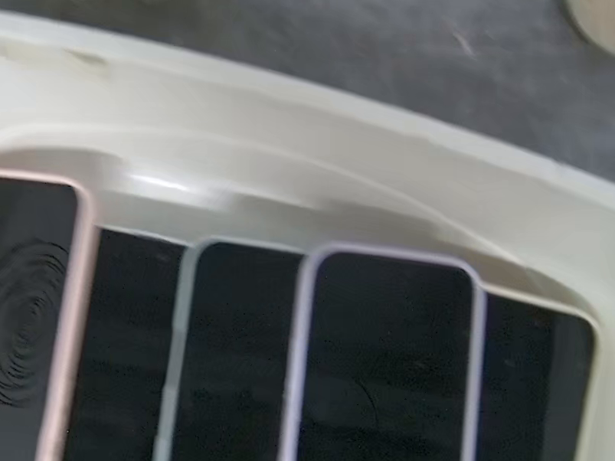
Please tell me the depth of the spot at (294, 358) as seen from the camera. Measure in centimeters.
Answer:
About 21.9 cm
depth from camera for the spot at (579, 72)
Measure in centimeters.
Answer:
About 32.2 cm
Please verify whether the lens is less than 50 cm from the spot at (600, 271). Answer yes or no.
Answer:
Yes
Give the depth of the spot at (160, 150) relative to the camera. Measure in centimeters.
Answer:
About 24.1 cm
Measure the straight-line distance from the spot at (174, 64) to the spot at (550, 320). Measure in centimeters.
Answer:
About 19.9 cm
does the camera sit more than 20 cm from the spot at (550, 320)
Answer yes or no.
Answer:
Yes
